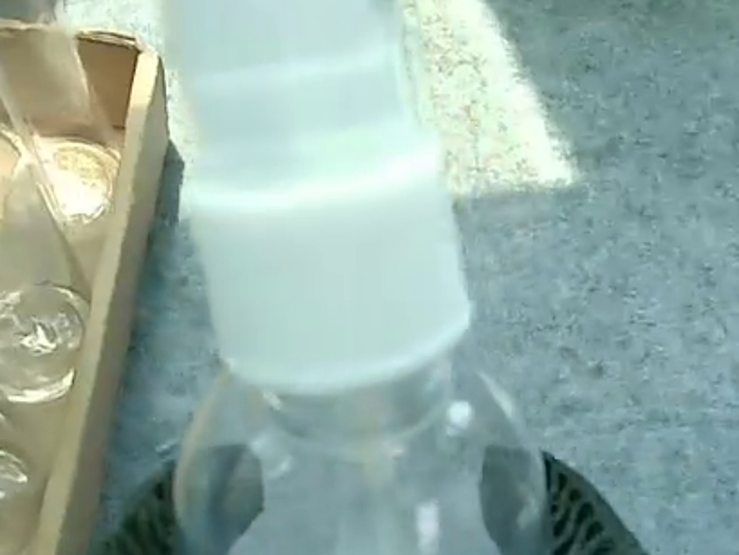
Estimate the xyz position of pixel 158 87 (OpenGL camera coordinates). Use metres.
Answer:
(-0.063, 0.056, -0.248)

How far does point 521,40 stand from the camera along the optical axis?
0.314 m

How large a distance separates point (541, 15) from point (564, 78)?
0.102 feet

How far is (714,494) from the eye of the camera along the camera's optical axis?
0.787 feet

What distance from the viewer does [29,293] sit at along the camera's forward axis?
0.814 feet

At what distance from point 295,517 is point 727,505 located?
0.625 feet

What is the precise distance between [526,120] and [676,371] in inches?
4.13

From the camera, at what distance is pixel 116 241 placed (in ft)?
0.728

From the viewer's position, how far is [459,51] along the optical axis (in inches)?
12.16

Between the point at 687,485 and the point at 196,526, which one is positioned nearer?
the point at 196,526

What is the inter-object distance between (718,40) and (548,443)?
7.40 inches

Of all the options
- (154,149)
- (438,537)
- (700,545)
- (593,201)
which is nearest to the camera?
(438,537)

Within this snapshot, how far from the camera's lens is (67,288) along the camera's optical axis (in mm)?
250

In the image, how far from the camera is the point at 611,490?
23.8cm

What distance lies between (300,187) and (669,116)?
26.1 cm

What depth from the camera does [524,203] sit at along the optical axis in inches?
11.07

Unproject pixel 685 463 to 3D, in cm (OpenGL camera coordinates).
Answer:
(9.6, -5.7, -24.3)

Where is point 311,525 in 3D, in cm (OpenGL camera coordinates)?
(-0.7, -2.8, -9.3)

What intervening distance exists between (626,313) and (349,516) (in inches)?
7.67

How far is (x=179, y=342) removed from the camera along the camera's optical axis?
0.810ft

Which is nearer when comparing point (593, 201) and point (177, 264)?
point (177, 264)

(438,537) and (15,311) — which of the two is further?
(15,311)

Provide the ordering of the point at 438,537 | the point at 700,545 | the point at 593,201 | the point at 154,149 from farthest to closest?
1. the point at 593,201
2. the point at 154,149
3. the point at 700,545
4. the point at 438,537
